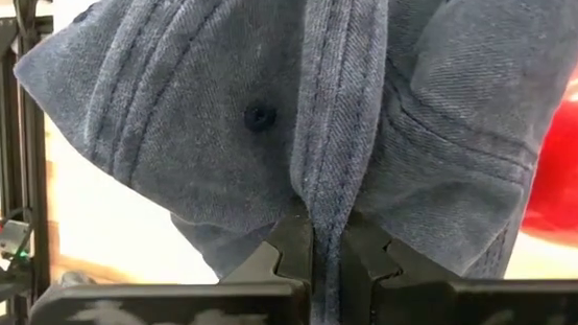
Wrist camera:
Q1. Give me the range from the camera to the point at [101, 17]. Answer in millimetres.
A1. Approximately 107 mm.

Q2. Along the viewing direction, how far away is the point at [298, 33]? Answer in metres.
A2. About 0.105 m.

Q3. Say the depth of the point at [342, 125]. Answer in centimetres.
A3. Close to 8.9 cm.

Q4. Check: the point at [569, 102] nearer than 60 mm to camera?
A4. no

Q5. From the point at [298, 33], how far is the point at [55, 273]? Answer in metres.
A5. Best guess: 0.589 m.

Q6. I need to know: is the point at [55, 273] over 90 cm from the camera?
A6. no

